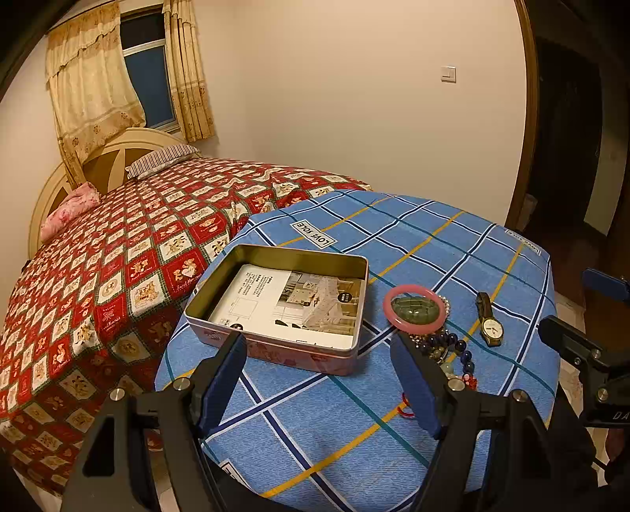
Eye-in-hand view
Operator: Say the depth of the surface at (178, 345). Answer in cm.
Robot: Around 27 centimetres
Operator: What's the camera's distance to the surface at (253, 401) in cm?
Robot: Around 21 centimetres
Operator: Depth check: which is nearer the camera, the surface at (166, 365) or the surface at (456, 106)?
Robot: The surface at (166, 365)
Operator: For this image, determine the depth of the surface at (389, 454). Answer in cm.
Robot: Around 16 centimetres
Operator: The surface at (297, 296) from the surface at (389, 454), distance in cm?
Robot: Around 23 centimetres
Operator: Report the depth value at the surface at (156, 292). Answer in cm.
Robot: Around 39 centimetres
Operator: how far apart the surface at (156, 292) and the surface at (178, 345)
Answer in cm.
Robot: Around 18 centimetres
